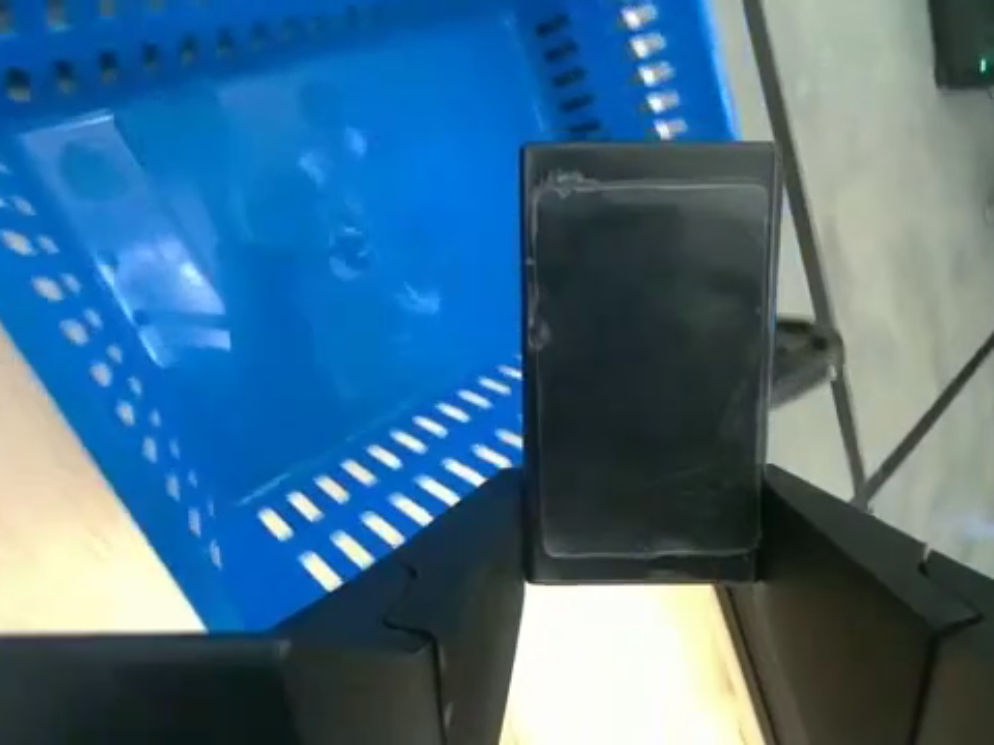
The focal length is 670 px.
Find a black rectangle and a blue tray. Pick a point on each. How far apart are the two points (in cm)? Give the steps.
Black rectangle: at (649, 216), depth ≈ 8.9 cm
Blue tray: at (216, 168), depth ≈ 14.8 cm
Offset in the image plane ≈ 9.4 cm
Depth offset = 14.8 − 8.9 = 5.9 cm
Total distance = √(offset in the image plane² + depth offset²) = √(9.4² + 5.9²) = 11.1 cm
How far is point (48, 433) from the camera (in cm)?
13.5
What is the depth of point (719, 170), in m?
0.088
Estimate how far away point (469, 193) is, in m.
0.189
